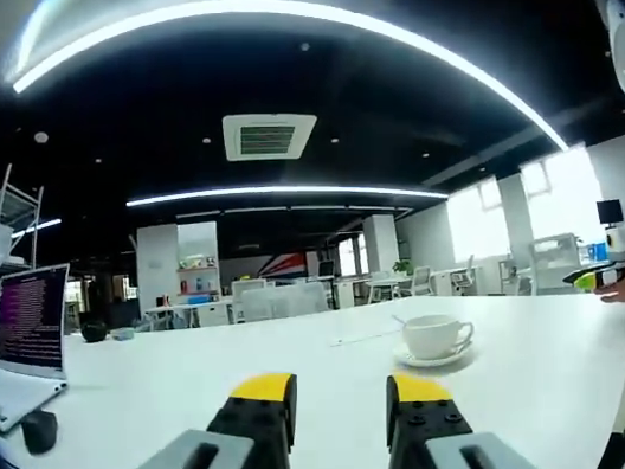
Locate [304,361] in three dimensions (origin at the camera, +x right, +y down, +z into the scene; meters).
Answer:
(-0.019, 0.259, 0.465)

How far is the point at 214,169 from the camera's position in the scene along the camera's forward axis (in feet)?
11.404

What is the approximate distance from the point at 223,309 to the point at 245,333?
7.953 ft

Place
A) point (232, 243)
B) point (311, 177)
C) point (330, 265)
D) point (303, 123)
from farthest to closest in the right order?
point (232, 243) > point (311, 177) > point (330, 265) > point (303, 123)

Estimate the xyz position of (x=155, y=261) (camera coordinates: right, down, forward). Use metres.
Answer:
(-3.290, 0.464, 4.464)

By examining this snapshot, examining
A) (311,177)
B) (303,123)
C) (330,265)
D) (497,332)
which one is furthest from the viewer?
(311,177)

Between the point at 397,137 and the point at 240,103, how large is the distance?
2.142 metres

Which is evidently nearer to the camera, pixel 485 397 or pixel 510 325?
pixel 485 397

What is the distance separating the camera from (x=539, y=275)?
127.2cm

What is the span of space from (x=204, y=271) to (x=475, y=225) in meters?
5.282

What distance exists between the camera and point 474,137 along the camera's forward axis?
3.062m

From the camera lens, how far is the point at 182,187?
373.8 cm

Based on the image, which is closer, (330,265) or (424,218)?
(330,265)

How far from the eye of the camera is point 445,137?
10.356 feet

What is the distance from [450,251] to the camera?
4.831 meters

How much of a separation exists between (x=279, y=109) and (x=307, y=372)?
2700 millimetres

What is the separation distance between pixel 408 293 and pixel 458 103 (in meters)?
3.040

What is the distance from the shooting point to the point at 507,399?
0.169 metres

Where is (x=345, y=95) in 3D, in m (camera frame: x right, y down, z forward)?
(0.317, -1.509, 2.383)

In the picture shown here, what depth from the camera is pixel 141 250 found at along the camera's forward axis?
4412 mm

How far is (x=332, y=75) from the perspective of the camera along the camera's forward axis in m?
2.079

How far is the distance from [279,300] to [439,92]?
272.2 cm
